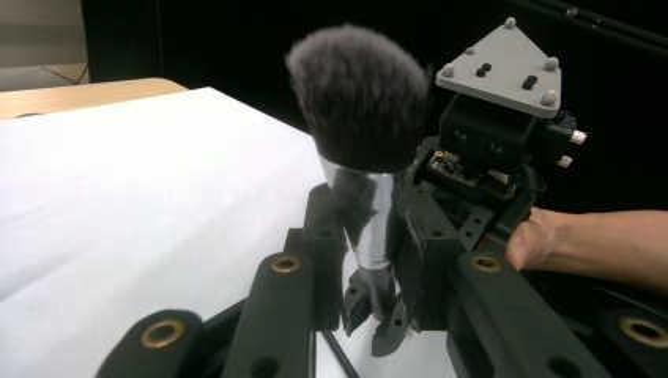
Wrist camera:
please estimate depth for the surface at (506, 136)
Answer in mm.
163mm
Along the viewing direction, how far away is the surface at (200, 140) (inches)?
16.6in
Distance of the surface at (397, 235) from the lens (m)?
0.087m
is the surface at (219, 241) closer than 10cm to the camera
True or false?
false
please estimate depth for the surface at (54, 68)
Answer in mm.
1585mm
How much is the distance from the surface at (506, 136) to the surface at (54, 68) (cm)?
206.1cm
